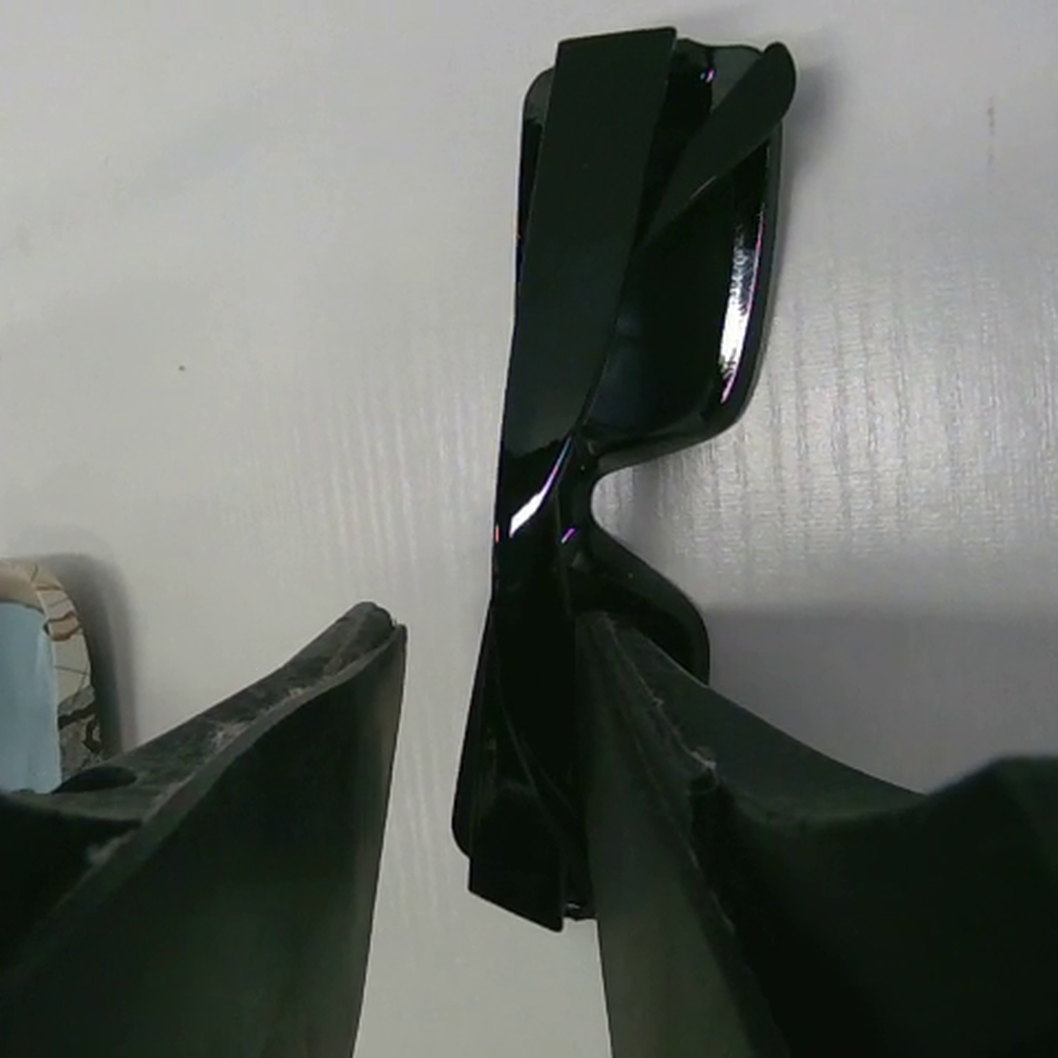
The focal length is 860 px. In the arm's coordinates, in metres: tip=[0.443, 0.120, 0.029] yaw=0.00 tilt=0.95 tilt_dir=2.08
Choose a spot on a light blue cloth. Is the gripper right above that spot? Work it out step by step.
Light blue cloth: at (12, 688)
Going straight down, the gripper lands at: (543, 617)
Gap right in the picture ≈ -0.158 m
Gap up in the picture ≈ -0.034 m
Picture right, in the arm's axes = (cos(yaw), sin(yaw)) = (cos(0.00), sin(0.00)) = (1.000, 0.000)
Picture up, in the arm's axes = (-sin(yaw), cos(yaw)) = (0.000, 1.000)
Move = gap right · picture right + gap up · picture up = -0.158 · (1.000, 0.000) + (-0.034) · (0.000, 1.000) = (-0.158, -0.034) m
Goal = tip + move = (0.443, 0.120) + (-0.158, -0.034) = (0.285, 0.086) m
Distance to move = √((-0.158)² + (-0.034)²) = 0.162 m
Lined up (within 0.02 m)? 0.162 ≥ 0.02, so no
